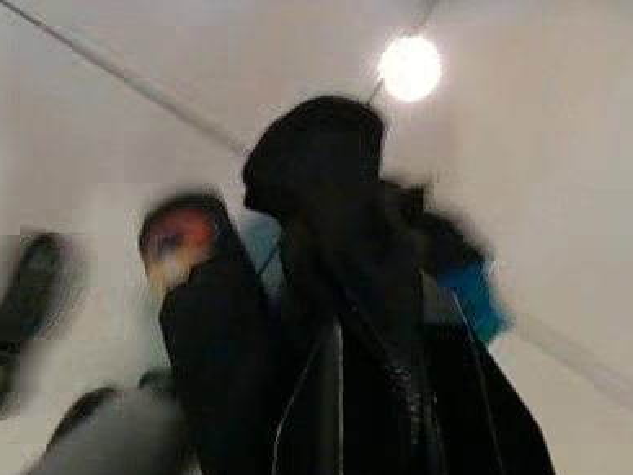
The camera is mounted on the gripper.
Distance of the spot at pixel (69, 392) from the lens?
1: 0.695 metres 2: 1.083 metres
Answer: 1: 0.695 metres
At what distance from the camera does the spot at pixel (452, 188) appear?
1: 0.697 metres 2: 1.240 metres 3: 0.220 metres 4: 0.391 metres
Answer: 1: 0.697 metres
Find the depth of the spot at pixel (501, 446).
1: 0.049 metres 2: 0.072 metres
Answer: 2: 0.072 metres
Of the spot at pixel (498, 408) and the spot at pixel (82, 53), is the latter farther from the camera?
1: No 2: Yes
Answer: 2: Yes
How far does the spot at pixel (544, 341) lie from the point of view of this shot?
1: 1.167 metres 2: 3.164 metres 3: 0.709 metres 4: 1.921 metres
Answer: 3: 0.709 metres
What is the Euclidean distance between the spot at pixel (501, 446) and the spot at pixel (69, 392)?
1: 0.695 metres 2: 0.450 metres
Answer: 1: 0.695 metres
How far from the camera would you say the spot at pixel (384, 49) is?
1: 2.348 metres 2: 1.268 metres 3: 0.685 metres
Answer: 3: 0.685 metres
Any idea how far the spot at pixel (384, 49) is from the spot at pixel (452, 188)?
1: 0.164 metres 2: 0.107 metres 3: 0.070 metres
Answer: 1: 0.164 metres
